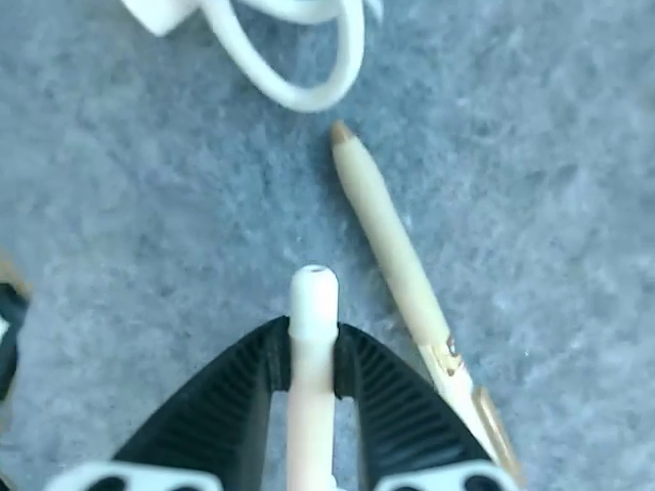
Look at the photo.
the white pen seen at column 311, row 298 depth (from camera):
0.117 meters
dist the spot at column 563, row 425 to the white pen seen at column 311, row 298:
0.093 meters
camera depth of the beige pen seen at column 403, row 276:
0.132 meters
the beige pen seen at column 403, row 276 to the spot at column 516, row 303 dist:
0.035 meters
